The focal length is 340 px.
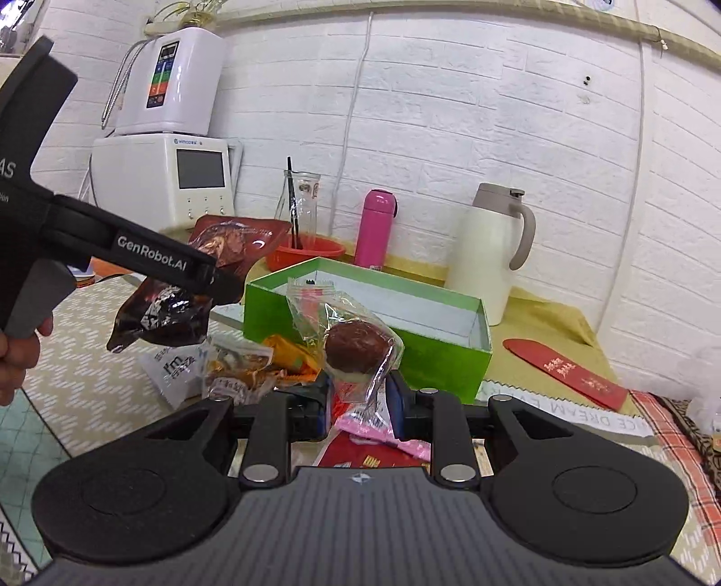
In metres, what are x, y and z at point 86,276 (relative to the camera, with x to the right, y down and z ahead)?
(-0.656, -0.043, 0.600)

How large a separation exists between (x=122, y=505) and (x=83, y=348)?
14.28 inches

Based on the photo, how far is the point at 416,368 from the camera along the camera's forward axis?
33.6cm

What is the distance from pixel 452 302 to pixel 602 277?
1.338ft

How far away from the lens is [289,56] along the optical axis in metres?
0.71

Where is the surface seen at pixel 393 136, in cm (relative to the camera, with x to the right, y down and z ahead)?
(6.8, -35.1, 69.1)

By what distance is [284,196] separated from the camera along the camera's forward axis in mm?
650

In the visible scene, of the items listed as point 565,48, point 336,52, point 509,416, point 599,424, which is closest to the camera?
point 509,416

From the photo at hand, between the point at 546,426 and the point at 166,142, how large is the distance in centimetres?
80.5

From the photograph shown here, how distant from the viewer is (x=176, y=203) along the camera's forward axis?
2.106 feet

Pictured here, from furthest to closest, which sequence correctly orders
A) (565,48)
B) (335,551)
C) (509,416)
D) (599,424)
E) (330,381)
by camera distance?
(565,48) > (599,424) > (330,381) > (509,416) > (335,551)

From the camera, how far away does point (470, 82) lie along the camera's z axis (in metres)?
0.60

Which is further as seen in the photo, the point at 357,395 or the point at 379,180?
the point at 379,180

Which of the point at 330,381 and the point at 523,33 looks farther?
the point at 523,33

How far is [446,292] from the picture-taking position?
1.698 feet

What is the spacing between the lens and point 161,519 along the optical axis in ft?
0.12

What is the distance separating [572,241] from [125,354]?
80.5 cm

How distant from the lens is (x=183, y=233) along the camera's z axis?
0.72 metres

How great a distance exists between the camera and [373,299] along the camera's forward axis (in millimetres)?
552

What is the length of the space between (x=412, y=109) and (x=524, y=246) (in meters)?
0.39

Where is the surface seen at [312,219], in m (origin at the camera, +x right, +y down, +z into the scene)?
(-0.104, -0.154, 0.683)

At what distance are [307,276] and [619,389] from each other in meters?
0.55
